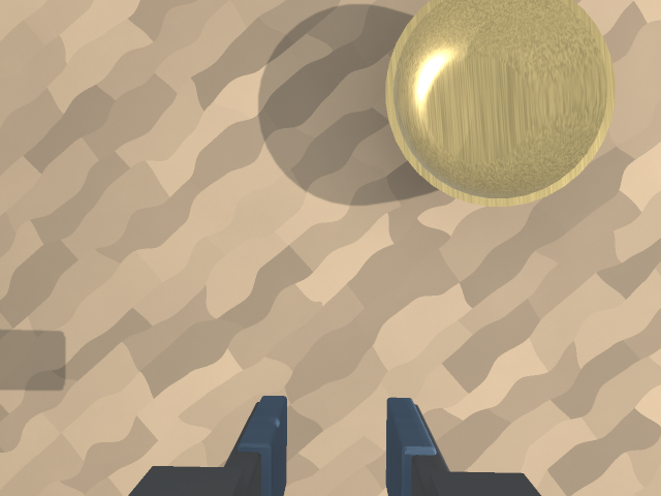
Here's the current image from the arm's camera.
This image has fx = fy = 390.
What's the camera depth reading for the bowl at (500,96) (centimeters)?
about 16.6 cm
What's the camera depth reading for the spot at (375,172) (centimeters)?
about 17.1 cm
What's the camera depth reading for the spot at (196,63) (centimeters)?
about 17.1 cm
